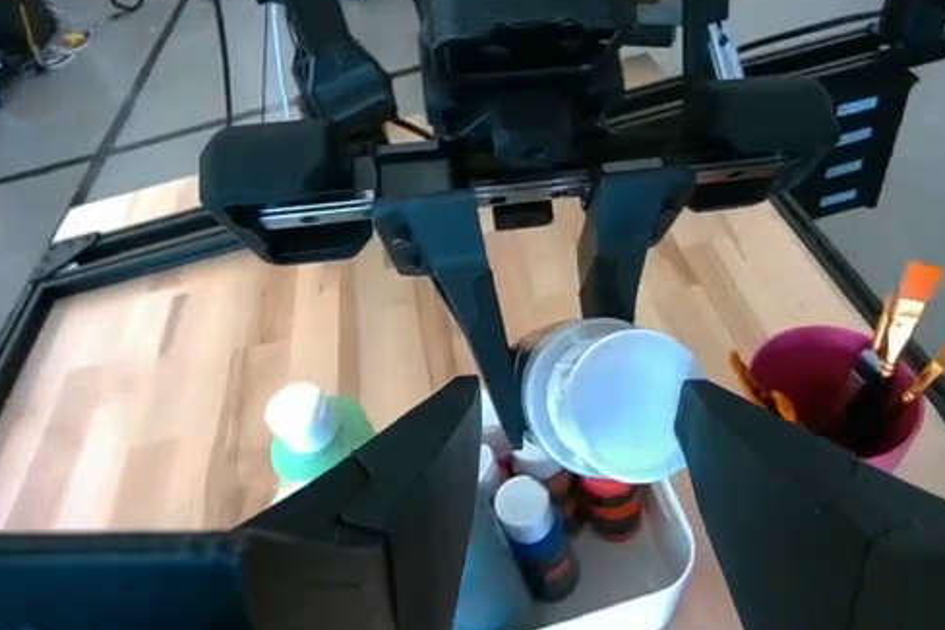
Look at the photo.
Am I right that the white cap at <303, 423> is wider than 0.02 m? Write 1 for yes and 0 for no.
1
Any idea how far the dark red cup at <802, 359> is from the white cap at <303, 423>? Tell me briefly.
Roughly 0.245 m.
Give me the depth of the dark red cup at <802, 359>. Tell me briefly.
Maybe 0.318 m.
